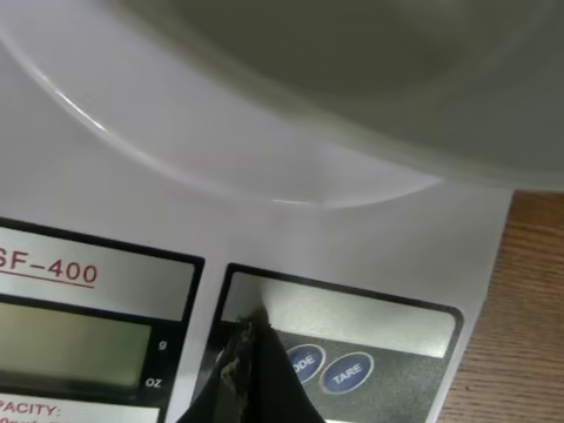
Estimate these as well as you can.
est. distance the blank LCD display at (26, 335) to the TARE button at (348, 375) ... 8.1 cm
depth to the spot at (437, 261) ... 10.4 cm
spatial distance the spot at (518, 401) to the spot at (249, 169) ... 14.0 cm
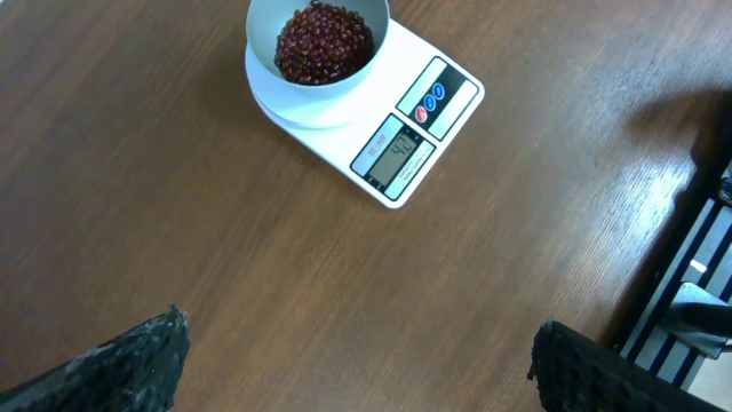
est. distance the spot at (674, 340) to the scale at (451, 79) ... 30.4 cm
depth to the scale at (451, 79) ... 36.2 cm
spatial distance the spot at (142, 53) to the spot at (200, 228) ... 21.2 cm
